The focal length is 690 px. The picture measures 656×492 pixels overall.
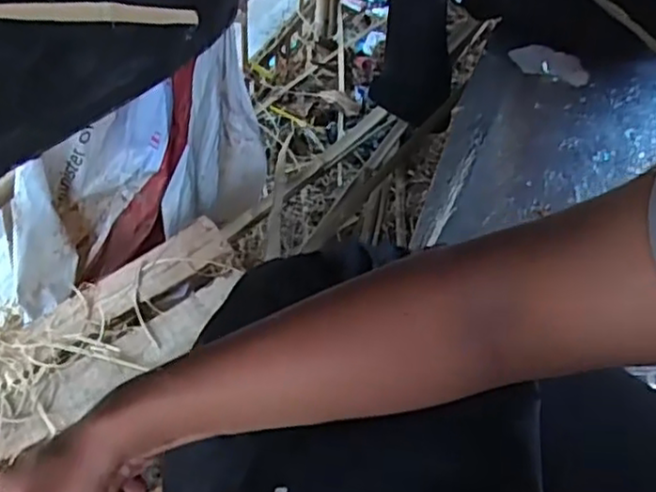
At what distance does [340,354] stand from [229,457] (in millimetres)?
154

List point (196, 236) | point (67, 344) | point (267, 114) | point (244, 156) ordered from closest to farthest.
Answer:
1. point (67, 344)
2. point (196, 236)
3. point (244, 156)
4. point (267, 114)

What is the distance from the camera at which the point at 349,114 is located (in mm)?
1853

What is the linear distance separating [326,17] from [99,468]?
5.900 ft

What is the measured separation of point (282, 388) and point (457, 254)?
0.434ft

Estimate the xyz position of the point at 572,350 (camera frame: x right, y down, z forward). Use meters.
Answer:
(0.130, 0.055, 0.377)

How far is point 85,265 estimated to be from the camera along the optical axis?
4.223 ft

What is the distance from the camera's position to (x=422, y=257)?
1.369ft

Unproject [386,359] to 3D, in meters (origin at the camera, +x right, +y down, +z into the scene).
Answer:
(0.034, 0.066, 0.409)

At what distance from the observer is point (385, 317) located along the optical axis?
0.403 m

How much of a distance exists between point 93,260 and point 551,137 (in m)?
0.845

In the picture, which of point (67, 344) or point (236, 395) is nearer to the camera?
point (236, 395)

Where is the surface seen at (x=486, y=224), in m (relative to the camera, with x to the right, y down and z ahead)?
(0.190, -0.027, 0.831)

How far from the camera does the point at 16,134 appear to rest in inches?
34.25

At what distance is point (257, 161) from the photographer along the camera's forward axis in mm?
1384

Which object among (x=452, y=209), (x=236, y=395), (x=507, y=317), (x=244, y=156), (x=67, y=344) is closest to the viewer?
(x=507, y=317)

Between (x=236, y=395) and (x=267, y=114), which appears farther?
(x=267, y=114)

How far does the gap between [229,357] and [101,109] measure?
677 millimetres

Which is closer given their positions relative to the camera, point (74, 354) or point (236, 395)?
point (236, 395)

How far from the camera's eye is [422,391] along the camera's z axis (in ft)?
1.360

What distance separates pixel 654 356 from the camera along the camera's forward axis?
13.70 inches

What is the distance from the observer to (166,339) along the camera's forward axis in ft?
3.103

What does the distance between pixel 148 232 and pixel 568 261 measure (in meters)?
1.040
